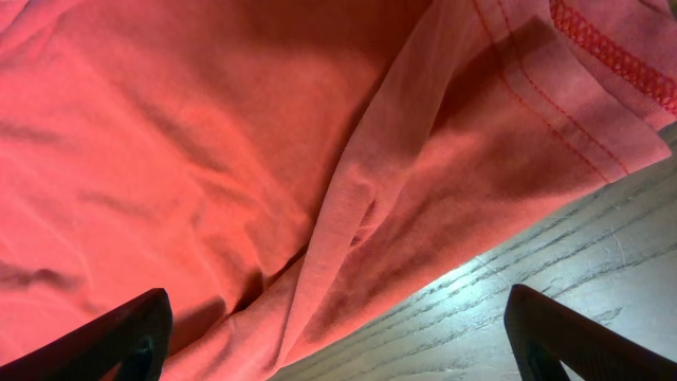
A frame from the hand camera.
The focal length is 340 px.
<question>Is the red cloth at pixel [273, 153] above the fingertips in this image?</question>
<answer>Yes</answer>
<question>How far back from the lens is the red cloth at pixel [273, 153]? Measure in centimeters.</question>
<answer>Roughly 15.9 cm</answer>
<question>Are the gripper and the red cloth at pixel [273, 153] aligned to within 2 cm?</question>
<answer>No</answer>
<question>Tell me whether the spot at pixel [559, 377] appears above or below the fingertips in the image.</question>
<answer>Below</answer>
